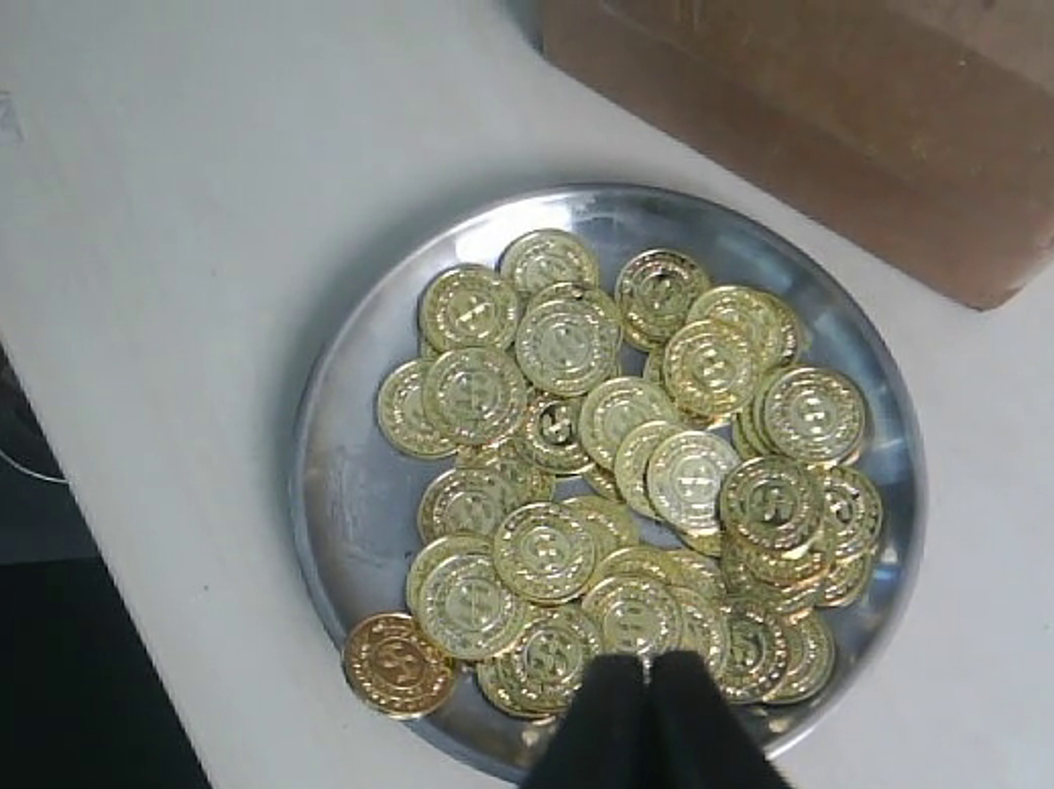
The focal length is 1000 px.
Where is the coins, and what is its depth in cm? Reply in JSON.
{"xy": [593, 438], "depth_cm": 33.3}
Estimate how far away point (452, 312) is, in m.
0.340
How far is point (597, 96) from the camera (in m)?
0.380
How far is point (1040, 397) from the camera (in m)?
0.360
